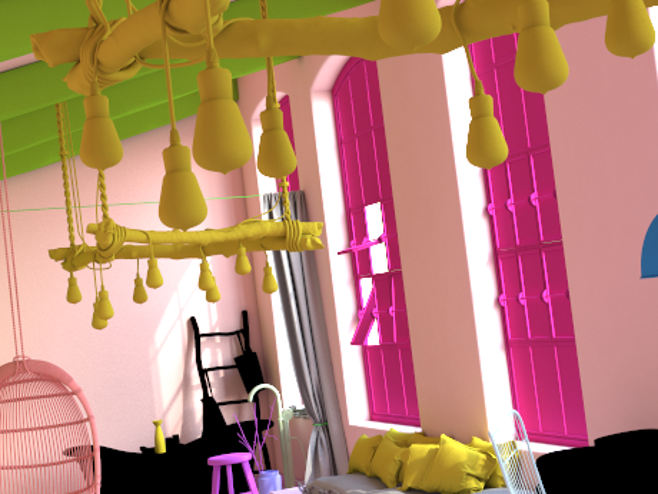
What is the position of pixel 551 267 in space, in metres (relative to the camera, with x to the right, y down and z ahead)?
(1.35, 0.12, 7.64)

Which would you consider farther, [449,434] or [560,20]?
[449,434]

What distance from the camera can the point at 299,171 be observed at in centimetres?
1117

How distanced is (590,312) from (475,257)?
148cm

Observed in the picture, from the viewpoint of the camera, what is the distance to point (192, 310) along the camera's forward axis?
1255cm

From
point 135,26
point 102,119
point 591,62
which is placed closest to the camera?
point 135,26

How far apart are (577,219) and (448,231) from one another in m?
1.64

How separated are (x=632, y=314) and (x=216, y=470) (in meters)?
4.91

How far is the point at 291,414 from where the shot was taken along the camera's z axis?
11.6 meters

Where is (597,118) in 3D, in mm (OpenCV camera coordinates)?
(1412, -677, 6618)

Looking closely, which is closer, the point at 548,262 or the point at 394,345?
the point at 548,262

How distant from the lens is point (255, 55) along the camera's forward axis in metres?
3.17

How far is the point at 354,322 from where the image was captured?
1071 cm

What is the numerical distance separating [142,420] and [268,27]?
9564 millimetres

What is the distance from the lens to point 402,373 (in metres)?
10.00

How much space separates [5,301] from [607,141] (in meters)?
7.09

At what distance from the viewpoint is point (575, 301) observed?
7.01 m

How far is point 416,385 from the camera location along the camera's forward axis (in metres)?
9.20

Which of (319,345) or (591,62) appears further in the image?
(319,345)

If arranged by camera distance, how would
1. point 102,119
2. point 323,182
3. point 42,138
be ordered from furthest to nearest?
point 323,182 → point 42,138 → point 102,119

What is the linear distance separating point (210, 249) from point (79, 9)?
2.65 meters

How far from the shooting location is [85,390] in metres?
12.1

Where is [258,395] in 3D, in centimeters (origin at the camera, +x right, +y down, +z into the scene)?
(-69, 145, 1246)
